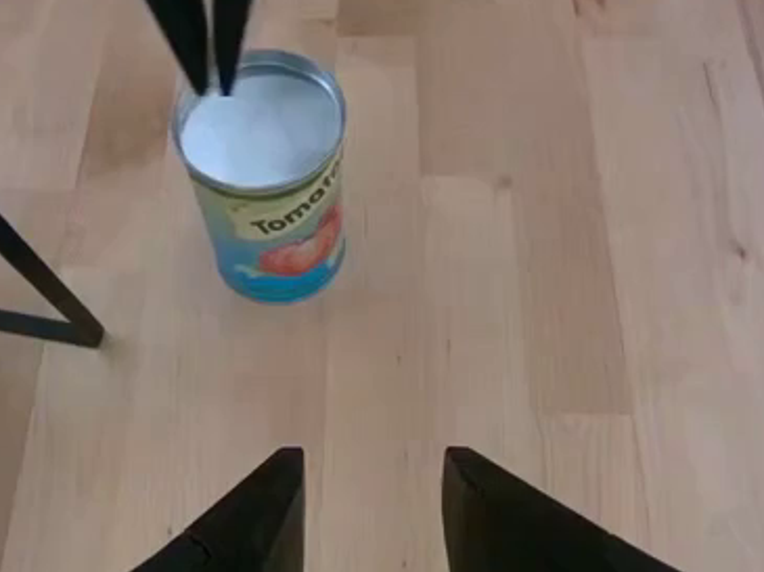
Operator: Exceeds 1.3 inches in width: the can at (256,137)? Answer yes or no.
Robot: Yes.
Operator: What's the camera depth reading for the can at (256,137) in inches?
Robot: 10.0 inches.
